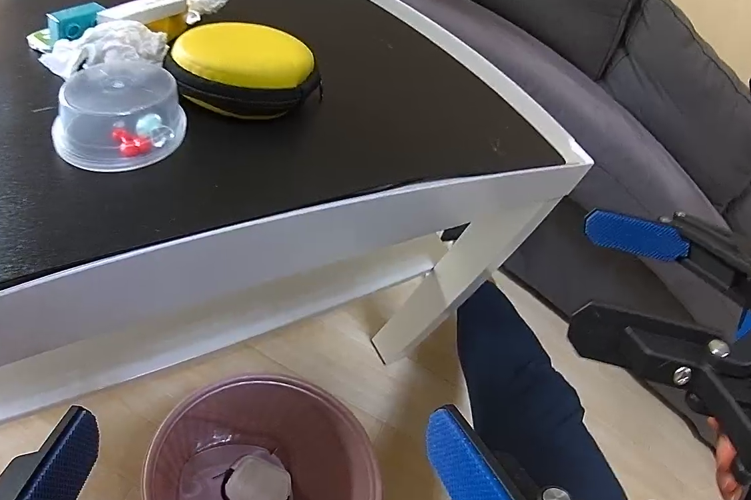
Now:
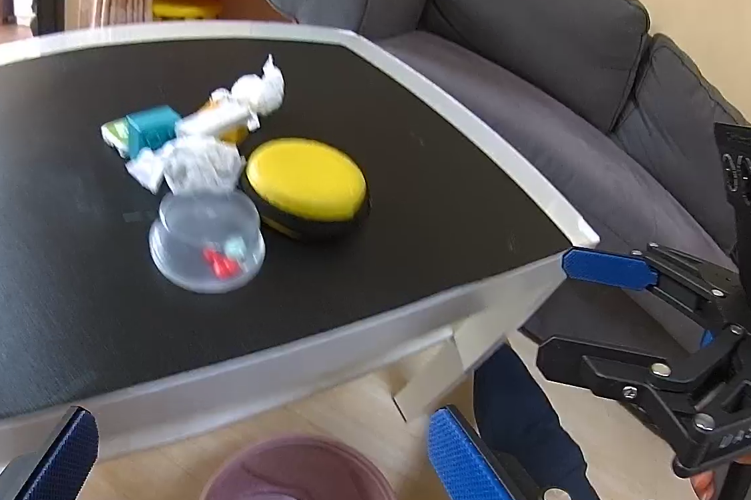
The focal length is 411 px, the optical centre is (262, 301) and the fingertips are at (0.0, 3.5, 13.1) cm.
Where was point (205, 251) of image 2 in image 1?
[111, 128]
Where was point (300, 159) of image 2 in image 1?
[236, 34]
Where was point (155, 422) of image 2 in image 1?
[66, 340]
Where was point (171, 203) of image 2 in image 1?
[76, 79]
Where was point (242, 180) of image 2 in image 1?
[166, 59]
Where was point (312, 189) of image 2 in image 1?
[246, 59]
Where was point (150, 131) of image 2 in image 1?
[70, 23]
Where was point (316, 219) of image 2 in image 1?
[248, 87]
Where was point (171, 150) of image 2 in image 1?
[90, 36]
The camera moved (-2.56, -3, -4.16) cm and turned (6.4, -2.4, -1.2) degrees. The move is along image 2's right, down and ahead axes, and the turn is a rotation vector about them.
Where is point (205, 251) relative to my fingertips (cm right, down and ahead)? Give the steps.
Match in image 1: (111, 128)
Lens distortion: too large to triangulate
Depth ≈ 19.9 cm
Right of the camera = (x − centre x) × depth / focal length = (205 − 262) × 19.9 / 411 = -2.8 cm
Down from the camera = (y − centre y) × depth / focal length = (251 − 301) × 19.9 / 411 = -2.4 cm
From the fingertips = (right, down, depth) − fingertips = (-2.8, -2.4, 19.9) − (0.0, 3.5, 13.1) = (-2.8, -5.9, 6.8) cm
If I closed now, would that point be between the fingertips? no
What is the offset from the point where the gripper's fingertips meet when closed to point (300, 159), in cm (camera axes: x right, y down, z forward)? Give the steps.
Match in image 1: (236, 34)
Lens distortion: too large to triangulate
Depth ≈ 23.7 cm
Right of the camera ≈ 2.3 cm
Down from the camera ≈ -8.6 cm
From the fingertips = (right, down, depth) − fingertips = (2.3, -8.6, 23.7) − (0.0, 3.5, 13.1) = (2.3, -12.1, 10.6) cm
If I closed now, would that point be between the fingertips? no
